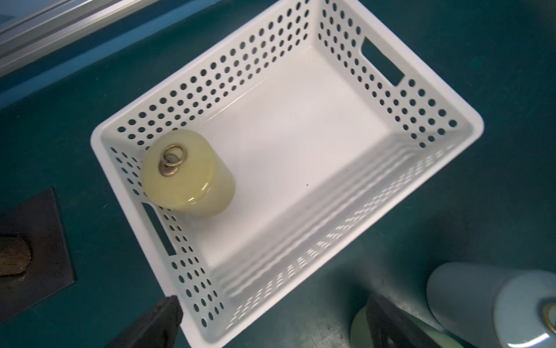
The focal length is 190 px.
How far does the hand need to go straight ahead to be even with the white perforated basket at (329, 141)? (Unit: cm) 21.4
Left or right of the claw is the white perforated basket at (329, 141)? right
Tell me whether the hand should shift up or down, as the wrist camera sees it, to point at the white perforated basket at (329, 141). up
